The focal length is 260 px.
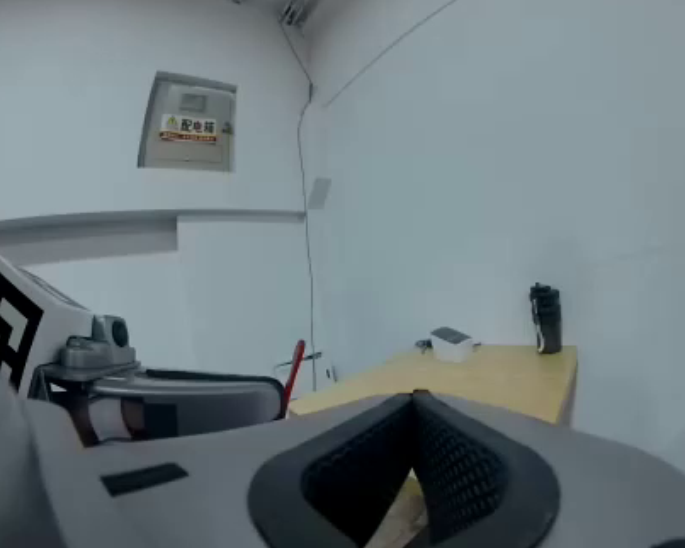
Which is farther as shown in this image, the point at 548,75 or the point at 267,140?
the point at 267,140

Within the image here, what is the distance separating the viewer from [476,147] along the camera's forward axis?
735 mm

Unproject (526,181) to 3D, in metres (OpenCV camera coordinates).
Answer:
(0.541, -0.288, 0.617)

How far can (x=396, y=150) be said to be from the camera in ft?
3.36

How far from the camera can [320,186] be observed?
1.43m

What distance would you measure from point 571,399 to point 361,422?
2.937 feet

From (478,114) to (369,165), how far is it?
56.5cm

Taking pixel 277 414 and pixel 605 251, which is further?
pixel 605 251

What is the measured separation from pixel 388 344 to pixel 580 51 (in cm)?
136.4

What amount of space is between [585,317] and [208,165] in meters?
1.68

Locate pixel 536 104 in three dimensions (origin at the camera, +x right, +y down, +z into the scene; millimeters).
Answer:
(560, -533, 547)

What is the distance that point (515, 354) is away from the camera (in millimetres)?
626

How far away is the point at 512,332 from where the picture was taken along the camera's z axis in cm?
70.4

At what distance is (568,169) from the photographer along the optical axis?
0.51m

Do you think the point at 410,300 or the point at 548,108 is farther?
the point at 410,300

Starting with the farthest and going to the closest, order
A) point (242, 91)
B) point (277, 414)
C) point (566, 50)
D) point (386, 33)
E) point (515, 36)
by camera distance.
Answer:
point (242, 91) > point (386, 33) > point (515, 36) > point (566, 50) > point (277, 414)

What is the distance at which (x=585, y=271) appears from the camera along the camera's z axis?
504mm

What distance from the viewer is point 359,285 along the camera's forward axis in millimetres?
1306

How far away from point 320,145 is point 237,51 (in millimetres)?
833

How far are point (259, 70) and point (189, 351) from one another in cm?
160.1

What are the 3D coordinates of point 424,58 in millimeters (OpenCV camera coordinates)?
(289, -916, 854)

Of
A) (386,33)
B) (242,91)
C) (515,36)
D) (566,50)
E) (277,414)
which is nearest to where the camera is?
(277,414)

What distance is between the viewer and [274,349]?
1337 mm
